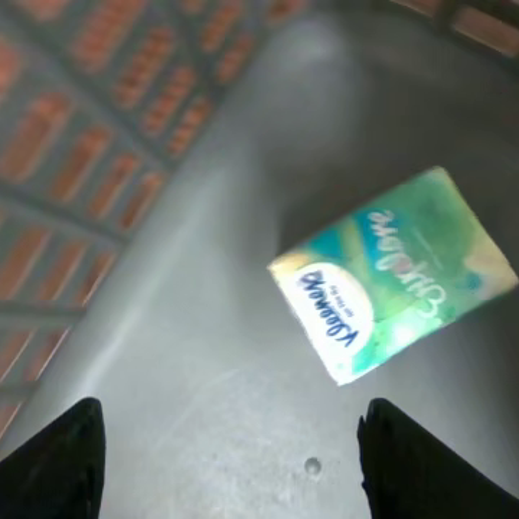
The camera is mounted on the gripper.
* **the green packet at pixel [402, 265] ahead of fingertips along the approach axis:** 76 millimeters
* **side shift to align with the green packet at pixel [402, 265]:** 62 millimeters to the right
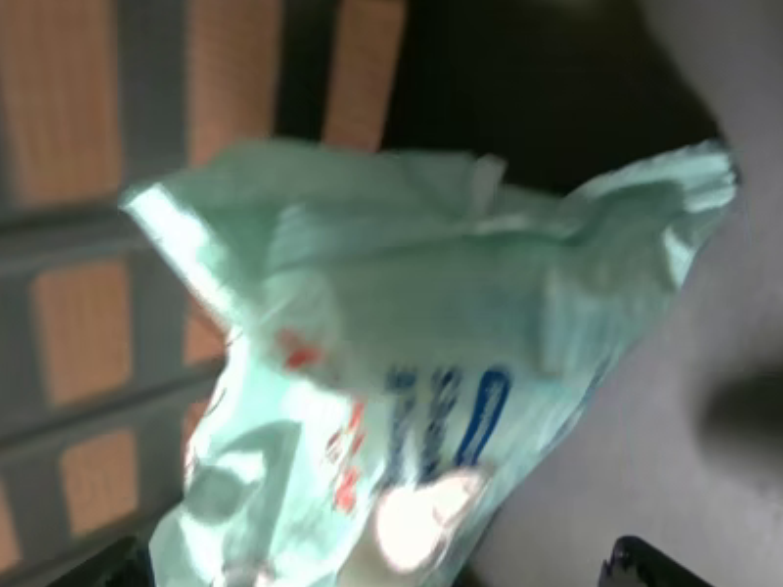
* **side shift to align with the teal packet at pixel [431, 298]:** 8 millimeters to the right
